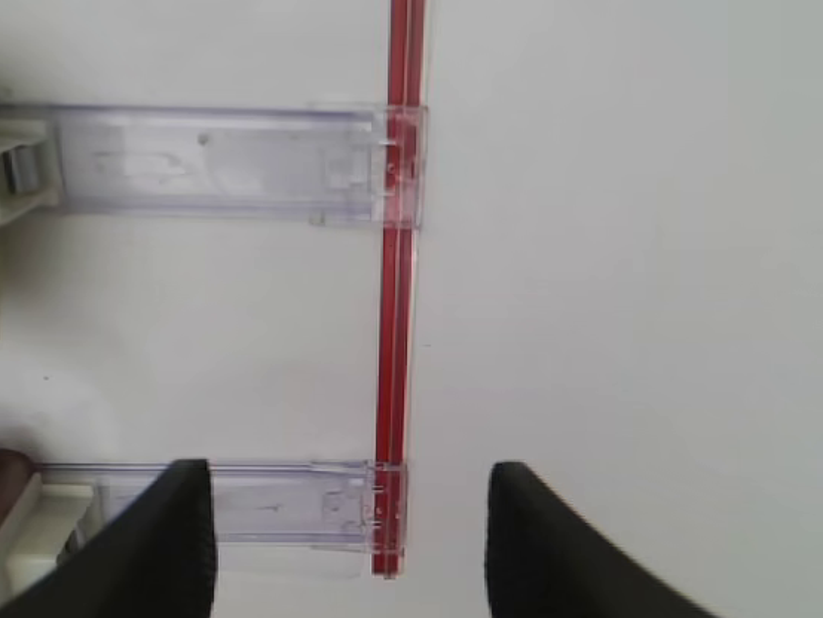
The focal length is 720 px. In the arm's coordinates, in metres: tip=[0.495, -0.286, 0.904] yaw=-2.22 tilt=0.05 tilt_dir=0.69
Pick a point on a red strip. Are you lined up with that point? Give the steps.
Red strip: at (395, 326)
Spot straight below the gripper: (369, 270)
Error right in the image ≈ 0.009 m
Error up in the image ≈ -0.021 m
Image right, in the arm's axes = (cos(yaw), sin(yaw)) = (cos(-2.22), sin(-2.22)) = (-0.605, -0.797)
Image up, in the arm's axes = (-sin(yaw), cos(yaw)) = (0.797, -0.605)
Move = error right × image right + error up × image up = 0.009 × (-0.605, -0.797) + (-0.021) × (0.797, -0.605) = (-0.022, 0.006) m
Target = tip + move = (0.495, -0.286) + (-0.022, 0.006) = (0.473, -0.280) m
Length of the move = √((-0.022)² + 0.006²) = 0.023 m
Lined up (within 0.02 m)? 0.023 ≥ 0.02, so no
